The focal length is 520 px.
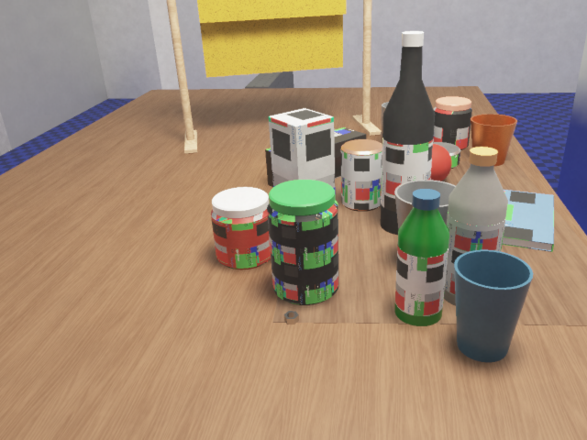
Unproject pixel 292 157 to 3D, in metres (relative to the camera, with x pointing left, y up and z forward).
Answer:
(0.002, 0.091, 0.759)

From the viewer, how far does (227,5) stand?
117.4 cm

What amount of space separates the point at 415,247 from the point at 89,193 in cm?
72.1

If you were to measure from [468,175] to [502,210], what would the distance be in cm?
5.5

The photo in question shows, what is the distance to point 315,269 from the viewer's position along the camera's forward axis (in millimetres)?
642

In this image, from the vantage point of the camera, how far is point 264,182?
3.455 feet

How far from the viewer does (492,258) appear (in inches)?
22.48

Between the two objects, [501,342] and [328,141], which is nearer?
[501,342]

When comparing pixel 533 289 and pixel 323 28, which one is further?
pixel 323 28

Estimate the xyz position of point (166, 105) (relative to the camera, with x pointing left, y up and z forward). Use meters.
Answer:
(0.406, 0.366, 1.681)

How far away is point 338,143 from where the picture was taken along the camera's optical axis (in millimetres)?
1027

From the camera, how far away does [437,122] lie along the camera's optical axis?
3.791ft

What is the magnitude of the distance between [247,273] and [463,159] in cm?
60.9

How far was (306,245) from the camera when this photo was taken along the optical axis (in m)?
0.624

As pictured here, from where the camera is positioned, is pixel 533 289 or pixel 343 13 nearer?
pixel 533 289

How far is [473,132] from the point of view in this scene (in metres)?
1.064

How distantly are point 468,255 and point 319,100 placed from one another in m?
1.169
